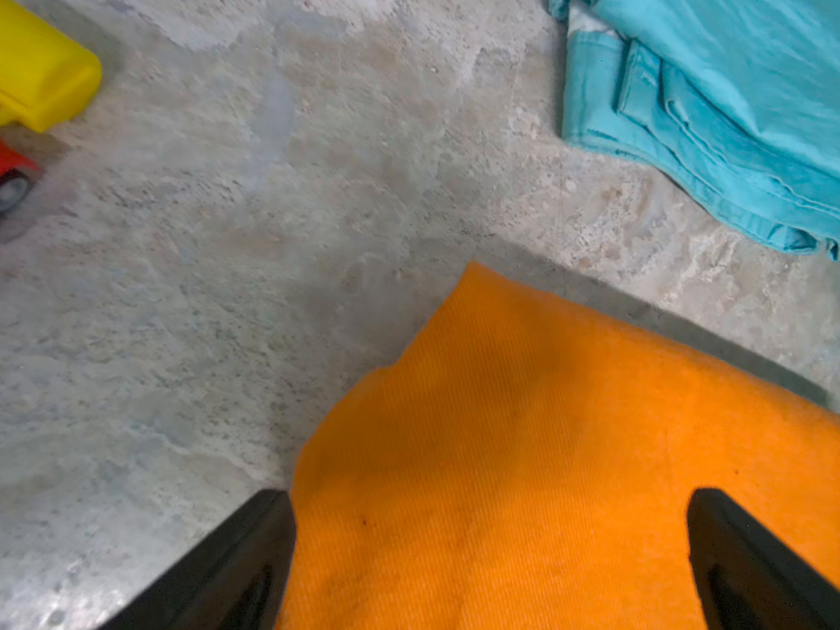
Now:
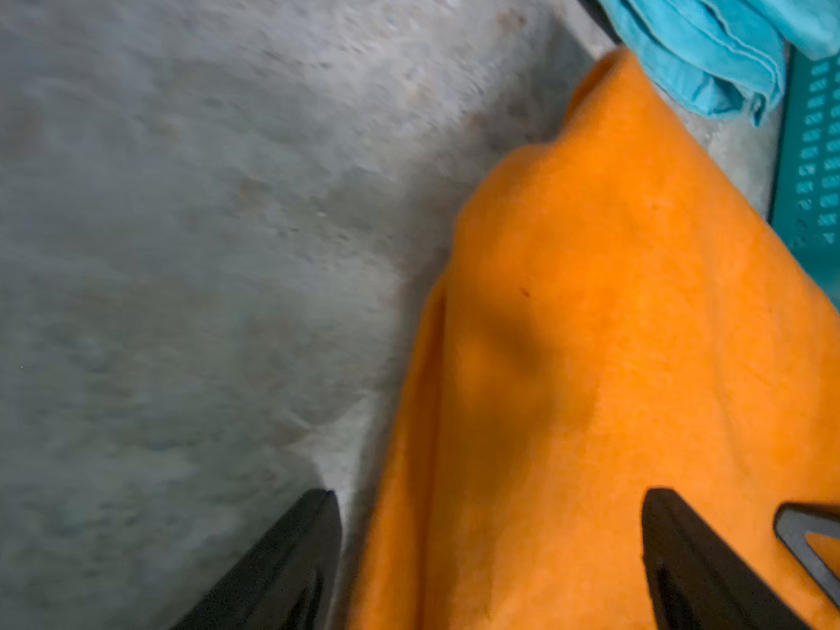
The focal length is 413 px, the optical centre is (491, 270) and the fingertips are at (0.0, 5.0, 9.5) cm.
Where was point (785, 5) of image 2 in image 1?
out of view
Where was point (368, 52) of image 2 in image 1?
[517, 225]
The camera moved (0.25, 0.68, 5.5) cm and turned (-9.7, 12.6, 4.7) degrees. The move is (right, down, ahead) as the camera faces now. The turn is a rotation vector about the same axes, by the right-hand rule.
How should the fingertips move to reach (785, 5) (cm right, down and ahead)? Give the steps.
In image 1: out of view, so can't triangulate
Depth ≈ 17.0 cm
Right of the camera ≈ 12.1 cm
Down from the camera ≈ -10.2 cm
From the fingertips = (right, down, depth) - fingertips = (12.1, -10.2, 17.0) - (0.0, 5.0, 9.5) = (12.1, -15.2, 7.5) cm
If I closed now, would that point be between the fingertips? no
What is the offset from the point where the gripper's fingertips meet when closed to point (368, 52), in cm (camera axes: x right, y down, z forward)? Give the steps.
In image 1: (517, 225)
Lens distortion: small, but non-square pixels can throw off triangulation
Depth ≈ 10.0 cm
Right of the camera ≈ -3.0 cm
Down from the camera ≈ -4.9 cm
From the fingertips = (right, down, depth) - fingertips = (-3.0, -4.9, 10.0) - (0.0, 5.0, 9.5) = (-3.0, -9.9, 0.5) cm
If I closed now, would that point be between the fingertips? no
